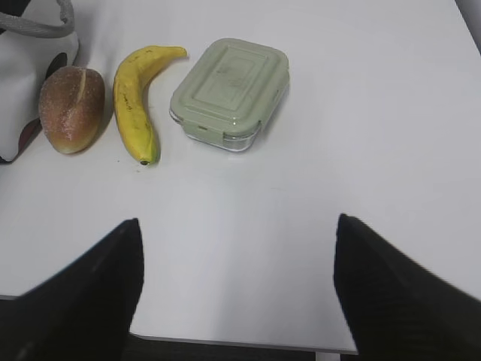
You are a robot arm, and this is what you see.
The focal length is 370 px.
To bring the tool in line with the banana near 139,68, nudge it left.
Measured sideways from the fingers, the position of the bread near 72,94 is 17.2 centimetres to the left.
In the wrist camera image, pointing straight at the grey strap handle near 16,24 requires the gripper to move up.
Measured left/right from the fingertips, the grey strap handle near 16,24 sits 20.4 centimetres to the left.
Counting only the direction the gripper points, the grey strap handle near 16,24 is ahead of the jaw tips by 28.0 centimetres.
